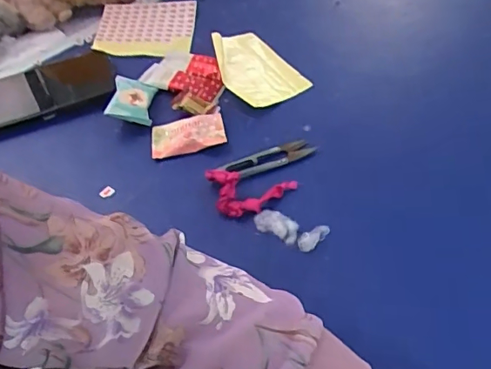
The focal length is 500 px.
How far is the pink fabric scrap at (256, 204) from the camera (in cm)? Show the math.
Edges: (205, 175), (297, 188)
Real span ≈ 8.4 cm
Span in the image = sqrt((297 - 205)^2 + (188 - 175)^2) = 93 px
Depth = focal length * real span / span in the image = 500 * 8.4 / 93 = 45.2 cm
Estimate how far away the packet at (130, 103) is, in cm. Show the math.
Edges: (104, 110), (152, 124)
Real span ≈ 5.3 cm
Span in the image = sqrt((152 - 104)^2 + (124 - 110)^2) = 50 px
Depth = focal length * real span / span in the image = 500 * 5.3 / 50 = 53.0 cm
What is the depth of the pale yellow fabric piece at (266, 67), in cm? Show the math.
Edges: (212, 32), (290, 98)
Real span ≈ 11.7 cm
Span in the image = sqrt((290 - 212)^2 + (98 - 32)^2) = 102 px
Depth = focal length * real span / span in the image = 500 * 11.7 / 102 = 57.4 cm
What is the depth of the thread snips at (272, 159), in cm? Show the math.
Edges: (215, 170), (306, 141)
Real span ≈ 9.4 cm
Span in the image = sqrt((306 - 215)^2 + (170 - 141)^2) = 96 px
Depth = focal length * real span / span in the image = 500 * 9.4 / 96 = 49.0 cm
